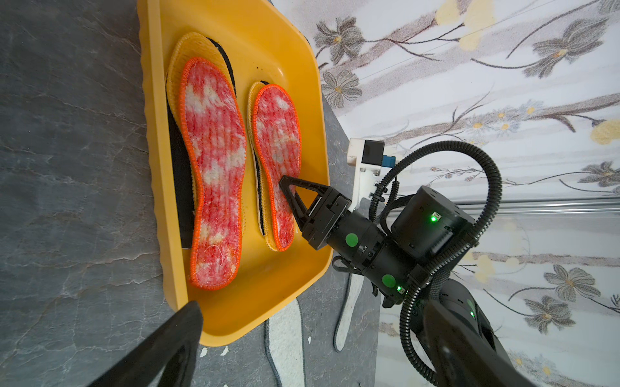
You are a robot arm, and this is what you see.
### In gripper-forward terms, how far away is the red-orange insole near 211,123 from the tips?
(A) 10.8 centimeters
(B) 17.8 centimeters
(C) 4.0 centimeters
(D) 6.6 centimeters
B

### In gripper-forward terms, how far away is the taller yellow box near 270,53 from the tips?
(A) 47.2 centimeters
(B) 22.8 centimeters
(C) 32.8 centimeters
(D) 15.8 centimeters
C

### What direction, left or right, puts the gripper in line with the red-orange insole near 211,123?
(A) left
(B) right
A

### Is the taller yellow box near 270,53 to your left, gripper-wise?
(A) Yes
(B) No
A

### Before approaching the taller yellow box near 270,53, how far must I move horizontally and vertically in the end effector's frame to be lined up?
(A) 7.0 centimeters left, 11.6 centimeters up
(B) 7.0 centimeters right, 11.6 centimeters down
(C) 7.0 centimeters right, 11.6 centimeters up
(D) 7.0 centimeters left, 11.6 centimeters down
A

